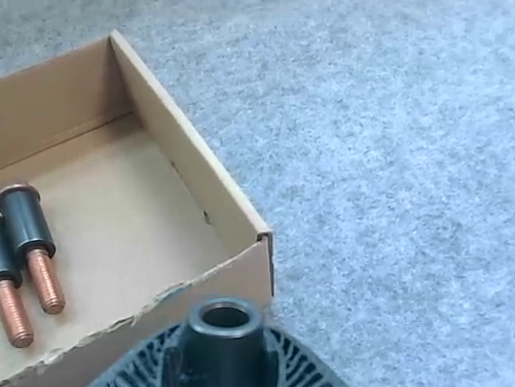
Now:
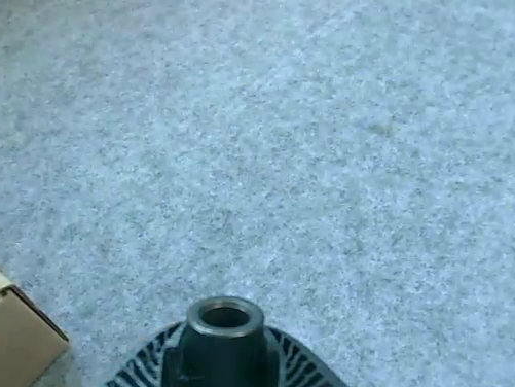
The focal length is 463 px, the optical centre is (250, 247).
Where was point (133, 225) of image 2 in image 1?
[354, 206]
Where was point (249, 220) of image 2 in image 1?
[480, 241]
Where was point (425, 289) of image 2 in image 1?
out of view
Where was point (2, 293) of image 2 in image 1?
[258, 237]
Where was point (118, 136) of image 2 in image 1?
[356, 112]
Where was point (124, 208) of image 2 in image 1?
[349, 186]
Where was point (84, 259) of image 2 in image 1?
[300, 224]
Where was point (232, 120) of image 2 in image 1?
[481, 130]
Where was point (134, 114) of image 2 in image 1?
[375, 94]
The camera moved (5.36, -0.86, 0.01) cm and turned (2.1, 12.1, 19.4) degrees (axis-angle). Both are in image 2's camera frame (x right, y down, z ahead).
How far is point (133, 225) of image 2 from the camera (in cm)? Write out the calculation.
In image 1: (354, 206)
Lens distortion: small
With the camera's turn undone = (354, 206) rotated by (-2.1, -12.1, -19.4) degrees = (240, 208)
Disparity in x = 240 − 133 = 107 px
Pixels from centre = 240 − 250 = -10 px
Depth = (focal length × move right − pixels from centre × move ahead) ÷ disparity = (463 × 5.36 − (-10) × 0.01) ÷ 107 = (2481.68 − (-0.1)) ÷ 107 = 2481.78 ÷ 107 = 23.2 cm
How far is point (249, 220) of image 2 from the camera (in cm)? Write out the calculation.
In image 1: (480, 241)
Lens distortion: small
With the camera's turn undone = (480, 241) rotated by (-2.1, -12.1, -19.4) degrees = (359, 203)
Disparity in x = 359 − 249 = 110 px
Pixels from centre = 359 − 250 = 109 px
Depth = (focal length × move right − pixels from centre × move ahead) ÷ disparity = (463 × 5.36 − 109 × 0.01) ÷ 110 = (2481.68 − 1.09) ÷ 110 = 2480.59 ÷ 110 = 22.6 cm
